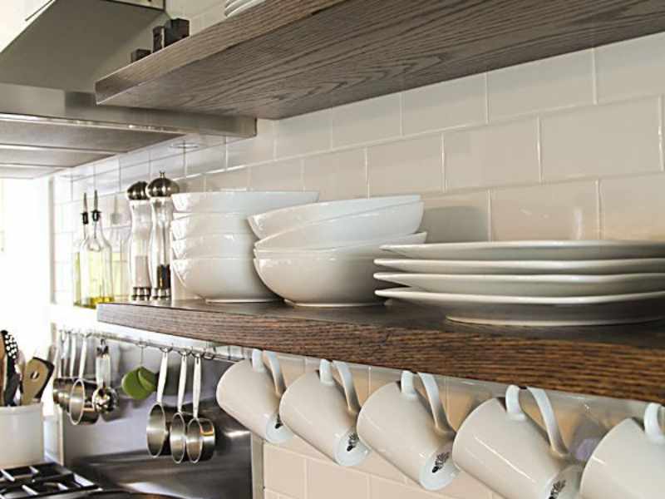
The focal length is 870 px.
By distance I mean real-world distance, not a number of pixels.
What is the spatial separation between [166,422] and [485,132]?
1.12m

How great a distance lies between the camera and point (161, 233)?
6.40 ft

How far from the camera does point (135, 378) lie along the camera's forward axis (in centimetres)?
210

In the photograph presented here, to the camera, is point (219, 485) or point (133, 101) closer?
point (133, 101)

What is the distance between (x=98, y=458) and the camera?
2.41 metres

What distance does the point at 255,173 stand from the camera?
171 centimetres

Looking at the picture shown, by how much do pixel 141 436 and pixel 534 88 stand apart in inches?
56.5

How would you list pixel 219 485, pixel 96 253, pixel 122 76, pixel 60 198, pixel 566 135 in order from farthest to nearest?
1. pixel 60 198
2. pixel 96 253
3. pixel 219 485
4. pixel 122 76
5. pixel 566 135

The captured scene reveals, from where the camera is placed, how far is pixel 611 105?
1025 millimetres

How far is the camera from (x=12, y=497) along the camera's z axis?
2.16 metres

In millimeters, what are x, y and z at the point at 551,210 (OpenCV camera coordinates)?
(276, -49, 1097)

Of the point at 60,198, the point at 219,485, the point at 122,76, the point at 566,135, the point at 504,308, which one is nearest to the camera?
the point at 504,308

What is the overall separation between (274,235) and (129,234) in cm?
124

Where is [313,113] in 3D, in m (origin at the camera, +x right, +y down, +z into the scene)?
(-0.03, -0.24, 1.53)

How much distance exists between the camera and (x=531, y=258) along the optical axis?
789 millimetres

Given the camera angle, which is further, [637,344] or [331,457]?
[331,457]

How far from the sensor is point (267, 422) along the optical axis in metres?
1.31

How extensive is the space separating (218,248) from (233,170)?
20.5 inches

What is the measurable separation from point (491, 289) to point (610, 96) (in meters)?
0.36

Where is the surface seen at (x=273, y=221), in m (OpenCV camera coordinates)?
(-0.08, -0.04, 1.16)

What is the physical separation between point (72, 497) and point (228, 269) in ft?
3.81

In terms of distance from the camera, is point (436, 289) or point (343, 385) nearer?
point (436, 289)

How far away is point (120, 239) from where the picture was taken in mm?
2316
